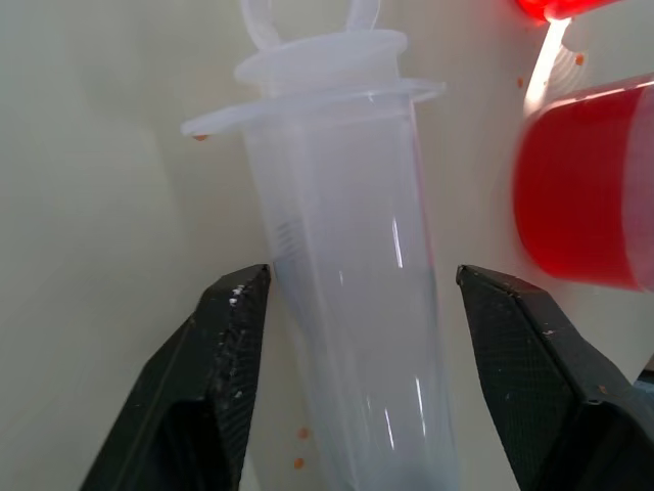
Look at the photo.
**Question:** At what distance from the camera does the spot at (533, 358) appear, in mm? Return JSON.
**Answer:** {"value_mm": 67}

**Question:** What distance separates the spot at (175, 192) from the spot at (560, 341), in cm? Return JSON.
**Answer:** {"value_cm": 8.5}

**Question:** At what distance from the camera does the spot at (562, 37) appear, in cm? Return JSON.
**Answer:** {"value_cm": 19.3}

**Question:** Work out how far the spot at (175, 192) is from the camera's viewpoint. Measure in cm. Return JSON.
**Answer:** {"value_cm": 9.6}

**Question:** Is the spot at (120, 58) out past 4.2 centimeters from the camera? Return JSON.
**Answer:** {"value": true}

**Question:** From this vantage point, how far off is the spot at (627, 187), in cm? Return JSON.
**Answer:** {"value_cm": 14.0}

